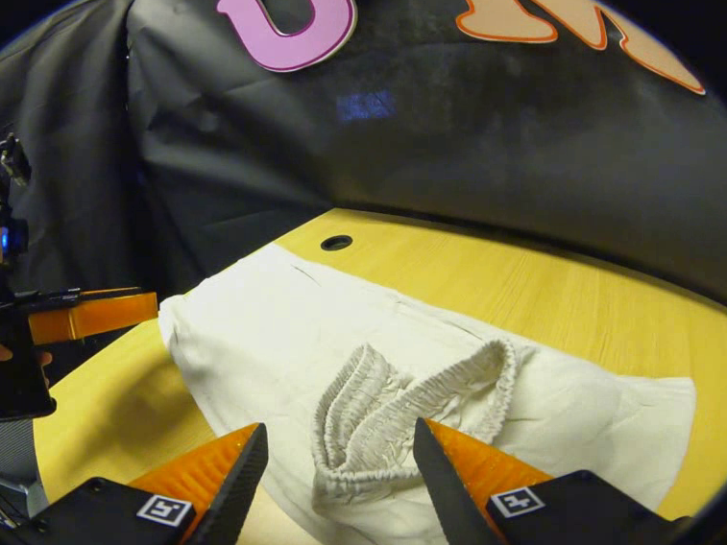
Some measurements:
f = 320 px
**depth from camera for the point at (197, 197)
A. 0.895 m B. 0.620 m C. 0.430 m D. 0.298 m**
B.

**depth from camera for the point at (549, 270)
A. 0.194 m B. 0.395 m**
B.

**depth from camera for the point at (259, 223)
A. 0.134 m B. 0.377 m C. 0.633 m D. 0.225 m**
C.

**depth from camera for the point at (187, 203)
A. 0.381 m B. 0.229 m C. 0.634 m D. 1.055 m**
C.

